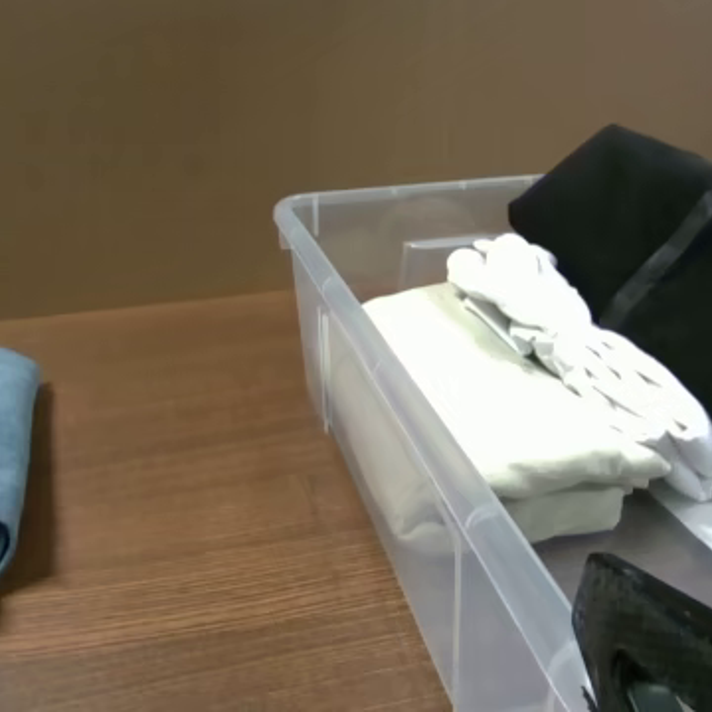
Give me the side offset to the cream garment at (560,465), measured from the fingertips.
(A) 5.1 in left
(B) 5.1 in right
B
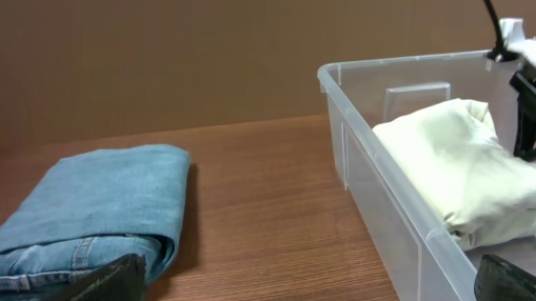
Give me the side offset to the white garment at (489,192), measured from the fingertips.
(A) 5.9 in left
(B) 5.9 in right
B
